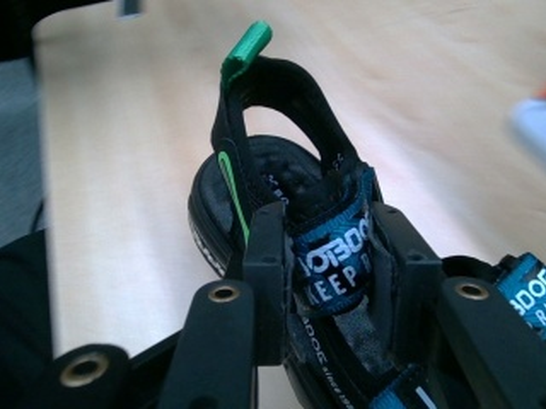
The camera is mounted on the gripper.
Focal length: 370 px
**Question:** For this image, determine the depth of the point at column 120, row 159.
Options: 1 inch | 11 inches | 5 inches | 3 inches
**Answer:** 11 inches

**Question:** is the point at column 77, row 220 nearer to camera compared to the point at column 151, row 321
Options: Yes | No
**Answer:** No

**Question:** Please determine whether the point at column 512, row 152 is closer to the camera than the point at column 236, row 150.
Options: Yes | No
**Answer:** No

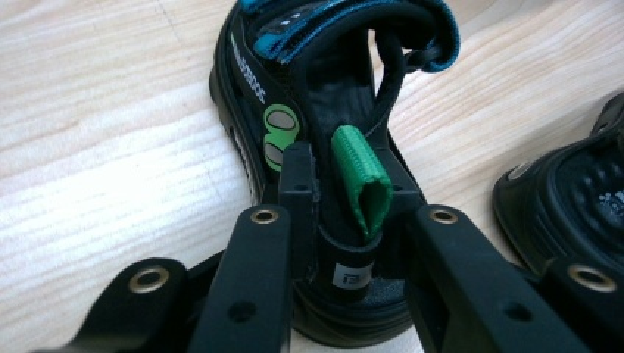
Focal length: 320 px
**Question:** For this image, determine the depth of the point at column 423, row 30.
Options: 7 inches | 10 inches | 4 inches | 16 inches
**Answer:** 4 inches

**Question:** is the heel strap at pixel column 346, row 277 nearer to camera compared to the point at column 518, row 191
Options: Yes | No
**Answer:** Yes

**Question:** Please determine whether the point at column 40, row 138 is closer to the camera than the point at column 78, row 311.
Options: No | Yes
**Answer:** No

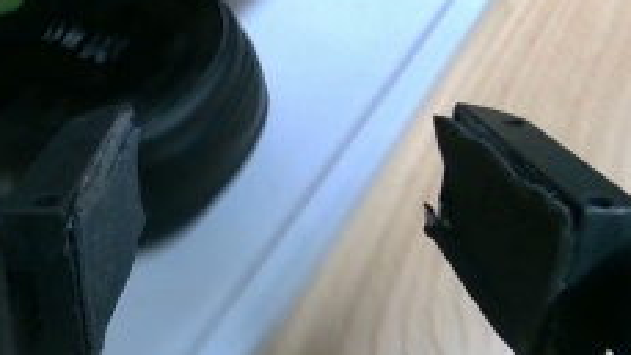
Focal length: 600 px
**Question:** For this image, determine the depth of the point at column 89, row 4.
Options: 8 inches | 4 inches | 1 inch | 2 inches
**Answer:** 4 inches

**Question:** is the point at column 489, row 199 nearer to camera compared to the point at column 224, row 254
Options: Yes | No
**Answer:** Yes

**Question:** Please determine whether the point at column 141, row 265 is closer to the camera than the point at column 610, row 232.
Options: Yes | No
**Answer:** No

